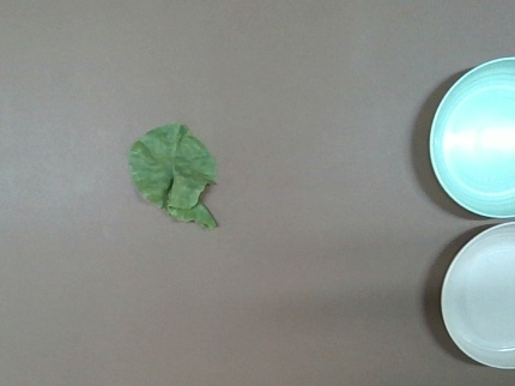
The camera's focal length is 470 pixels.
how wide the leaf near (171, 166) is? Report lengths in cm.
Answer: 10.8
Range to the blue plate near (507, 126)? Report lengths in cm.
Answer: 59.5
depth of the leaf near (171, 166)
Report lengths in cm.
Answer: 60.3
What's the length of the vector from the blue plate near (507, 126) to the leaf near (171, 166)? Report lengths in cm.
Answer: 43.7
